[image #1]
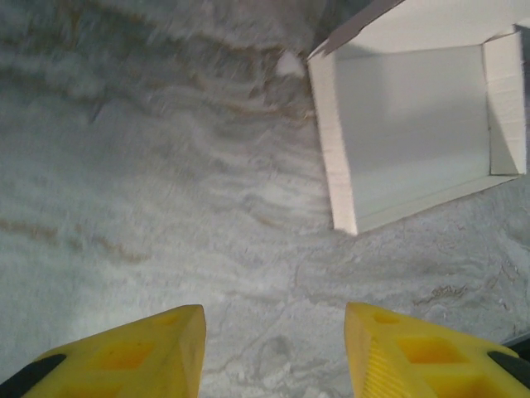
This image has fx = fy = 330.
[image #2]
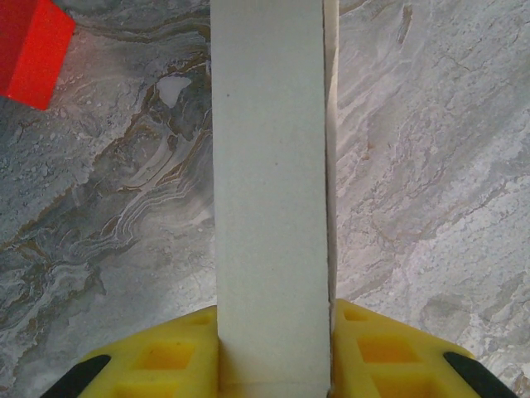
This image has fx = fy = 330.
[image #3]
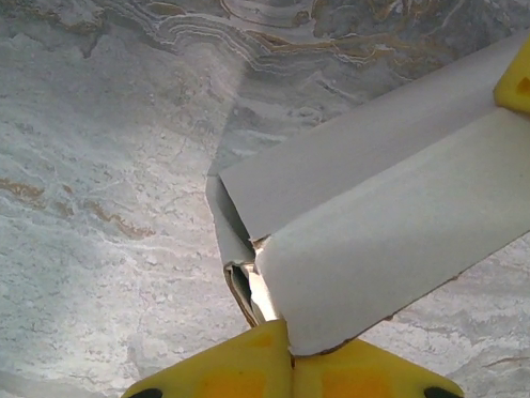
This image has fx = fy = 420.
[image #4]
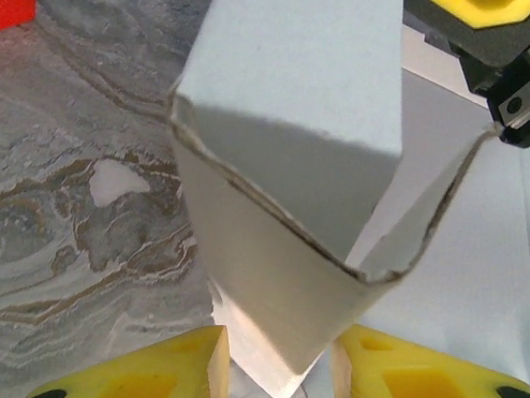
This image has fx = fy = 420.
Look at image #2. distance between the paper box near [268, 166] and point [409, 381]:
4.7cm.
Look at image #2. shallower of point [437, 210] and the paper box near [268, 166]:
The paper box near [268, 166].
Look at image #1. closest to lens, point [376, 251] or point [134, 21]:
Point [134, 21].
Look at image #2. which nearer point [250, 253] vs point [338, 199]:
Point [250, 253].
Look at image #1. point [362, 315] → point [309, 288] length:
18.7cm.
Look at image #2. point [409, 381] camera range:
5.7cm.
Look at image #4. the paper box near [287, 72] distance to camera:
5.1cm.
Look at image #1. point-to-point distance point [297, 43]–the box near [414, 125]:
12.8cm.
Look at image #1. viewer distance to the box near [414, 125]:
28.4cm.
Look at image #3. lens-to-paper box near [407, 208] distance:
9.3cm.
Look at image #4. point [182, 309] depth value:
15.5cm.
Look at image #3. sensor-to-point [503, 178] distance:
9.0cm.
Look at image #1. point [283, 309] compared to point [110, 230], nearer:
Point [110, 230].
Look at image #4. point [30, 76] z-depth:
16.0cm.
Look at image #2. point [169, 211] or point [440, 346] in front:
Point [440, 346].
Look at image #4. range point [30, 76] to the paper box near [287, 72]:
14.6cm.
